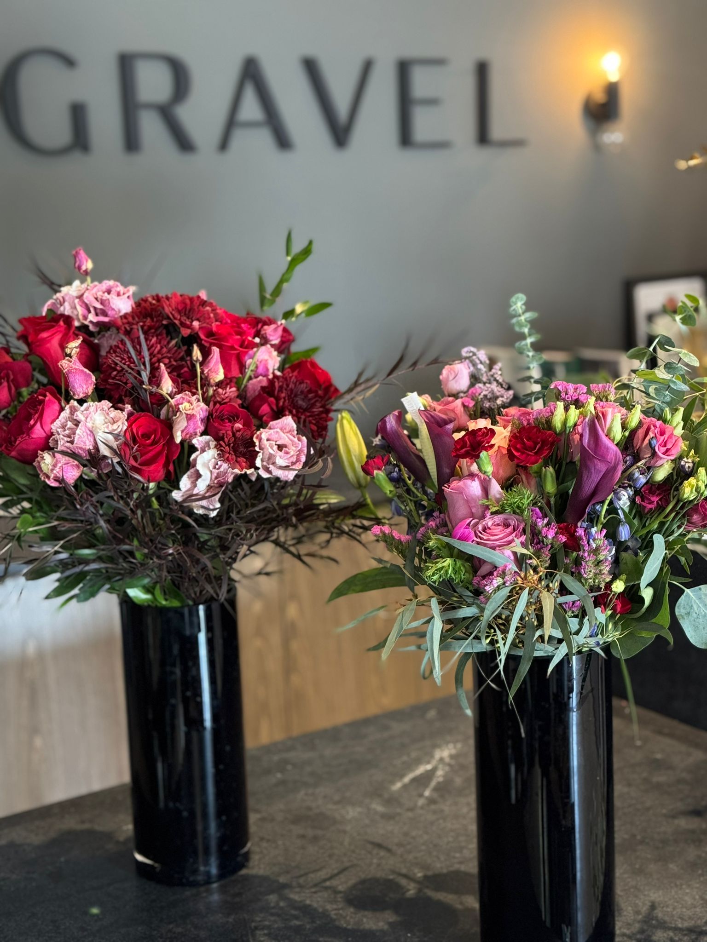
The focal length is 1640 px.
In the comparison between the purple calla lily near (x=593, y=471) and the wall sconce, the closer to the camera is the purple calla lily.
The purple calla lily near (x=593, y=471) and the red chrysanthemum near (x=127, y=367) sit about 0.41 metres from each other.
Between the spot at (x=27, y=109) and the black cylindrical vase near (x=186, y=742), the lens is nearest to the black cylindrical vase near (x=186, y=742).
